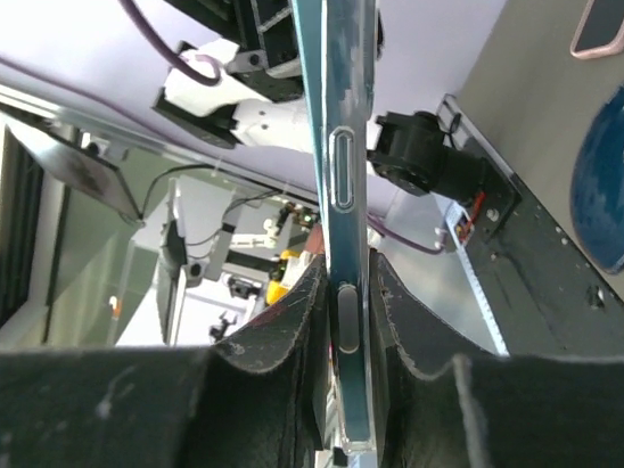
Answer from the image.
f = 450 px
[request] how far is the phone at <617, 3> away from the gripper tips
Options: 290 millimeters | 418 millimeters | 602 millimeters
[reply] 418 millimeters
